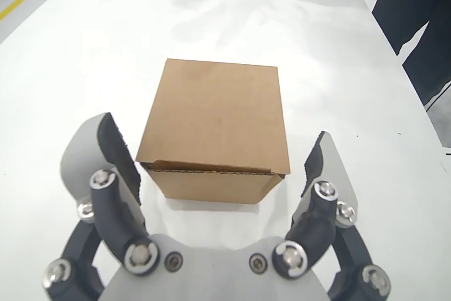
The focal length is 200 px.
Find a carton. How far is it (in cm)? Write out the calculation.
Position in the image: (214, 134)
Edge pixels: (145, 126), (286, 137)
Size in the image = √((286 - 145)² + (137 - 126)²) = 141 px
Actual size ≈ 8.2 cm
Distance = focal length · actual size / size in the image = 200 · 8.2 / 141 = 11.6 cm
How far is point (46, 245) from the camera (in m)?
0.151
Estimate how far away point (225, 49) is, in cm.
28.2
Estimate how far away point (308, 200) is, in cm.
8.2
